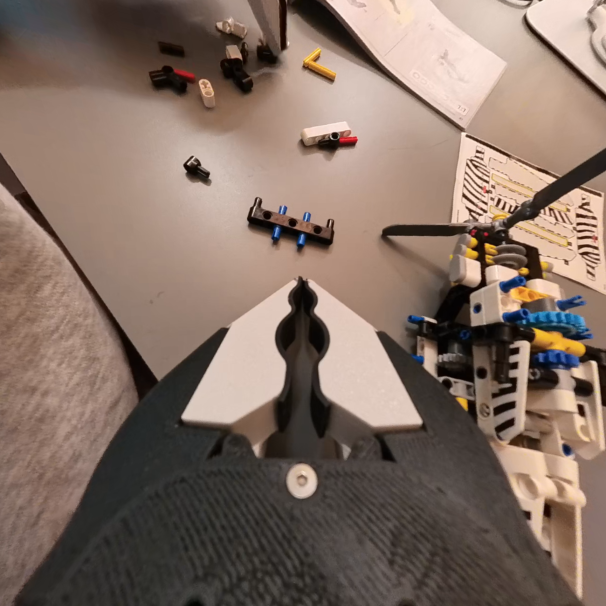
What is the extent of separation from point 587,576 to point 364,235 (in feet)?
0.757

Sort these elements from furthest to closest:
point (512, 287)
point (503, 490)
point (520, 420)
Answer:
point (512, 287), point (520, 420), point (503, 490)

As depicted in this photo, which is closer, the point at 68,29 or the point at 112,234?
the point at 112,234

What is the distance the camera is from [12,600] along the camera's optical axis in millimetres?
79

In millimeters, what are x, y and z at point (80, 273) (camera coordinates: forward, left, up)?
(138, 120, 16)

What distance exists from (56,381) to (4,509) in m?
0.039

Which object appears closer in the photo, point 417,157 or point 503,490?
point 503,490

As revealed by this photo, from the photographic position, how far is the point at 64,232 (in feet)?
0.451

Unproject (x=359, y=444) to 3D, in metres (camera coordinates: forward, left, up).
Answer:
(0.059, -0.013, -0.033)

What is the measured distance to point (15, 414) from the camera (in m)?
0.086

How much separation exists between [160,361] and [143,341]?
0.045 feet

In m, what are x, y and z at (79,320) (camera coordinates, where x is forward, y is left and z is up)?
(0.114, 0.100, -0.008)

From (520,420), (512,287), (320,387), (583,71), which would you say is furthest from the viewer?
(583,71)

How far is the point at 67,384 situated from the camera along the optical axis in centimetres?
10.1

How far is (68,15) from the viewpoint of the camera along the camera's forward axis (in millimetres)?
177

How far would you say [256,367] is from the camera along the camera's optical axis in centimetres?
7.9

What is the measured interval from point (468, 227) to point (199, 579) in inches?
7.32

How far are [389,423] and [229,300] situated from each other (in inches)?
4.26

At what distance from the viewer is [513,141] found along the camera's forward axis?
236 millimetres

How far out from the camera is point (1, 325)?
0.290 ft

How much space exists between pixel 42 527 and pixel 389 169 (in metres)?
0.260

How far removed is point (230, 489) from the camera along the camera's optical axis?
48mm

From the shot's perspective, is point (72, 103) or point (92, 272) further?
point (72, 103)
